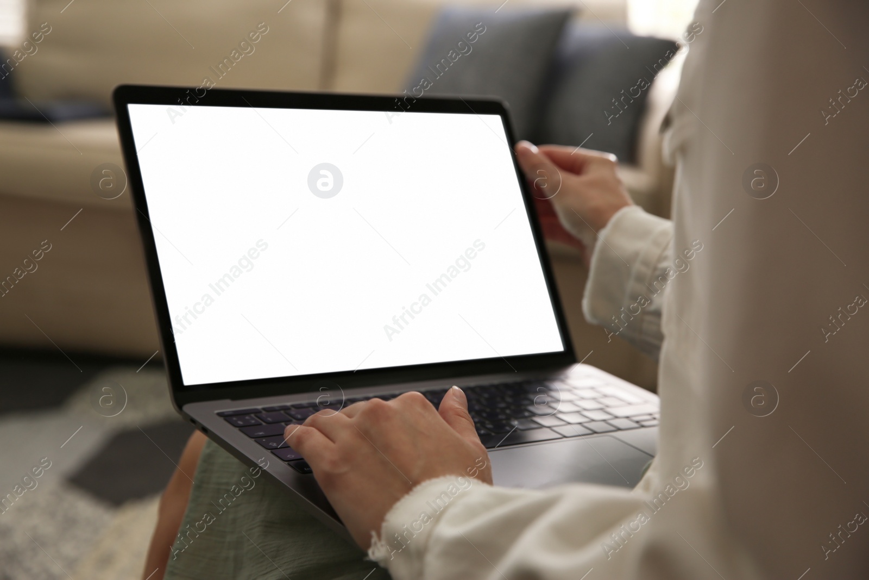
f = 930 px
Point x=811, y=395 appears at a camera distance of 33.2 cm.
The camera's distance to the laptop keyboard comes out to 53.1 cm.
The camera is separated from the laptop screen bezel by 53.7 cm.
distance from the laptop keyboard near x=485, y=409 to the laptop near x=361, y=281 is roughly 10.7 cm
